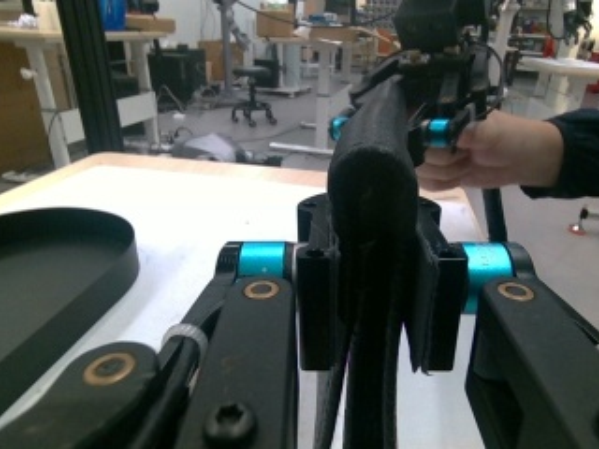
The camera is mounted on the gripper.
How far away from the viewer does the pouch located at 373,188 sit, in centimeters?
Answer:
Approximately 8.3 cm
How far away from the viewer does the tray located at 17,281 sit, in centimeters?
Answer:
Approximately 33.4 cm
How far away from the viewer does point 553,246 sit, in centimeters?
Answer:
Approximately 173.4 cm
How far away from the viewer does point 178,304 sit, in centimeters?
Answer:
Approximately 30.8 cm
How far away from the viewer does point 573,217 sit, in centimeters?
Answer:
Approximately 201.6 cm
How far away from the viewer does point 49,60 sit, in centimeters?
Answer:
Approximately 194.4 cm
